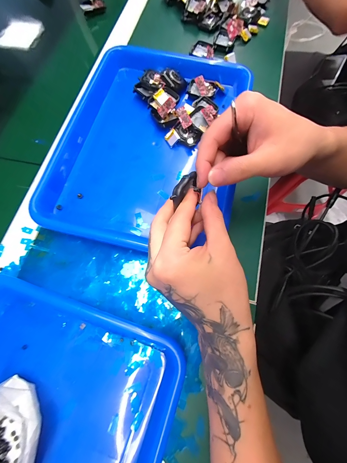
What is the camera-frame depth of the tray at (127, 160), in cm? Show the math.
Edge pixels: (184, 55), (86, 238)
Real size across the view ≈ 30.9 cm
Apparent size = sqrt((184 - 86)^2 + (238 - 55)^2) = 208 px
Focal length ≈ 200 px
Depth = focal length * real size / apparent size = 200 * 30.9 / 208 = 29.7 cm
